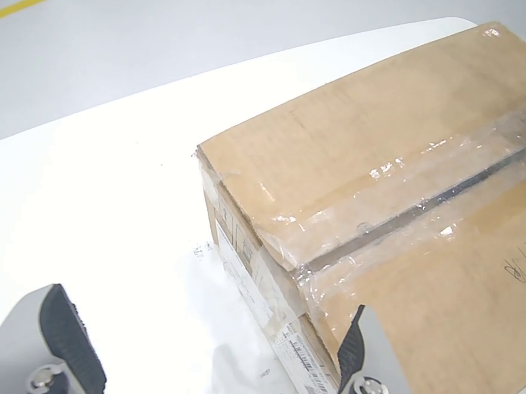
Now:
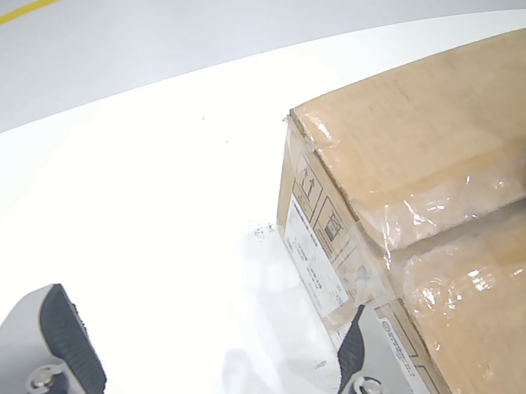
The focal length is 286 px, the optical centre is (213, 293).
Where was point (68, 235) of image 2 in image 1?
[7, 268]
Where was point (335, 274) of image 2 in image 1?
[259, 292]
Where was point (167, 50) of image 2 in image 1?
[110, 69]
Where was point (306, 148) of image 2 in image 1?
[213, 180]
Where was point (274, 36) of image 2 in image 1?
[215, 52]
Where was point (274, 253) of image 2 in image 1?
[214, 270]
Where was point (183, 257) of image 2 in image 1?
[126, 281]
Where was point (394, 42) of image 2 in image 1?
[313, 61]
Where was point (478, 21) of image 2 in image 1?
[391, 34]
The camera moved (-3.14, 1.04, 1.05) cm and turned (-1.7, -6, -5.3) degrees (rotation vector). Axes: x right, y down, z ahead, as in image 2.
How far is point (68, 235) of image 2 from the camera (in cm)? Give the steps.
Match in image 1: (7, 268)
Lens distortion: too large to triangulate
Depth ≈ 37.8 cm
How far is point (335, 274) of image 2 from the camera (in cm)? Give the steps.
Match in image 1: (259, 292)
Lens distortion: small
Without the rotation = (259, 292) rotated by (1.7, 6, 5.3) degrees = (291, 289)
Disparity in x = 291 - 335 = -44 px
Pixels from centre = 291 - 213 = 78 px
Depth = (focal length * move right - pixels from centre * move ahead) / disparity = (286 * (-3.14) - 78 * 1.05) / (-44) = (-898.04 - 81.9) / (-44) = -979.94 / (-44) = 22.3 cm
